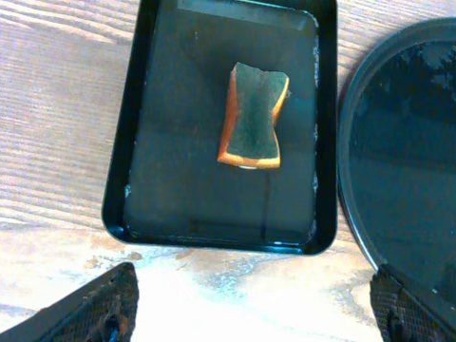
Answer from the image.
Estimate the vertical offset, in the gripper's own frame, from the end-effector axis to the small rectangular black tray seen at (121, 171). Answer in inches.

down: 1.6 inches

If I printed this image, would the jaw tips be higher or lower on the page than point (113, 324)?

higher

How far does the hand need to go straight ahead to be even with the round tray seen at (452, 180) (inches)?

8.8 inches

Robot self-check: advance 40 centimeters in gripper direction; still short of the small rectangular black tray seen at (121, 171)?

no

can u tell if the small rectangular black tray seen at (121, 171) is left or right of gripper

left

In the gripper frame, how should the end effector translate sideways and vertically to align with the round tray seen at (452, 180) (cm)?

right: 21.4 centimeters; down: 8.3 centimeters

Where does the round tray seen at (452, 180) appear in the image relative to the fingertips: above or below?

above

